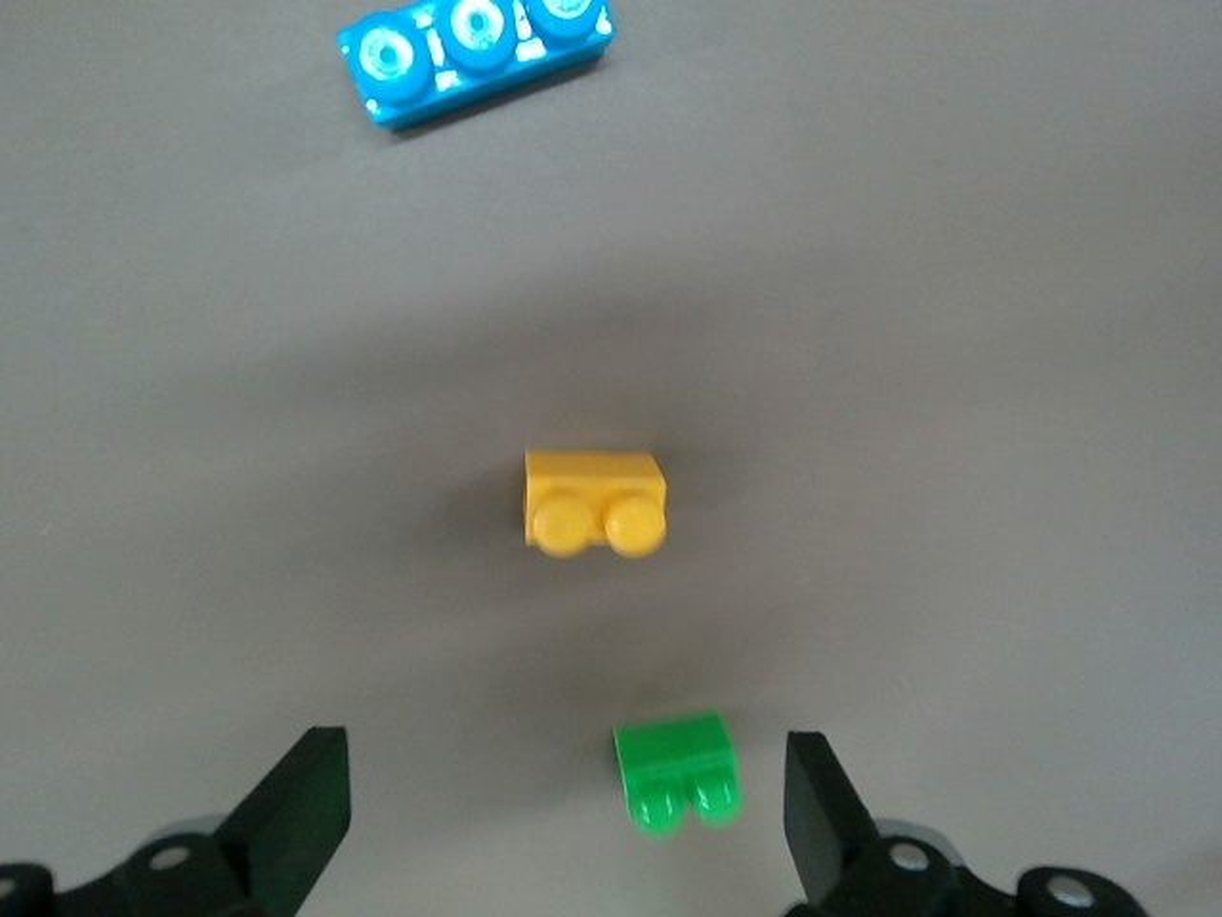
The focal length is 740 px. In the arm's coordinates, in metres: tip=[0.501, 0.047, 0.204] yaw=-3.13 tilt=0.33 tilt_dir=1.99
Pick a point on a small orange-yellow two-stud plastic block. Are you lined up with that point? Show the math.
Small orange-yellow two-stud plastic block: at (587, 497)
Going straight down, the gripper lands at: (535, 436)
Error right in the image ≈ 0.020 m
Error up in the image ≈ -0.015 m
Image right, in the arm's axes = (cos(yaw), sin(yaw)) = (cos(-3.13), sin(-3.13)) = (-1.000, -0.012)
Image up, in the arm's axes = (-sin(yaw), cos(yaw)) = (0.012, -1.000)
Move = error right * image right + error up * image up = 0.020 * (-1.000, -0.012) + (-0.015) * (0.012, -1.000) = (-0.020, 0.015) m
Target = tip + move = (0.501, 0.047) + (-0.020, 0.015) = (0.481, 0.062) m
Distance to move = sqrt((-0.020)^2 + 0.015^2) = 0.025 m
Lined up (within 0.02 m)? 0.025 >= 0.02, so no
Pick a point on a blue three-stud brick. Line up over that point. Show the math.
Blue three-stud brick: at (426, 58)
Going straight down, the gripper lands at: (535, 436)
Error right in the image ≈ -0.030 m
Error up in the image ≈ 0.154 m
Image right, in the arm's axes = (cos(yaw), sin(yaw)) = (cos(-3.13), sin(-3.13)) = (-1.000, -0.012)
Image up, in the arm's axes = (-sin(yaw), cos(yaw)) = (0.012, -1.000)
Move = error right * image right + error up * image up = -0.030 * (-1.000, -0.012) + 0.154 * (0.012, -1.000) = (0.032, -0.154) m
Target = tip + move = (0.501, 0.047) + (0.032, -0.154) = (0.533, -0.107) m
Distance to move = sqrt(0.032^2 + (-0.154)^2) = 0.157 m
Lined up before the move (within 0.02 m)? 0.157 >= 0.02, so no
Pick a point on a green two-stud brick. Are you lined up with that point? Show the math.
Green two-stud brick: at (676, 763)
Going straight down, the gripper lands at: (535, 436)
Error right in the image ≈ 0.064 m
Error up in the image ≈ -0.180 m
Image right, in the arm's axes = (cos(yaw), sin(yaw)) = (cos(-3.13), sin(-3.13)) = (-1.000, -0.012)
Image up, in the arm's axes = (-sin(yaw), cos(yaw)) = (0.012, -1.000)
Move = error right * image right + error up * image up = 0.064 * (-1.000, -0.012) + (-0.180) * (0.012, -1.000) = (-0.066, 0.179) m
Target = tip + move = (0.501, 0.047) + (-0.066, 0.179) = (0.435, 0.226) m
Distance to move = sqrt((-0.066)^2 + 0.179^2) = 0.191 m
Lined up (within 0.02 m)? 0.191 >= 0.02, so no
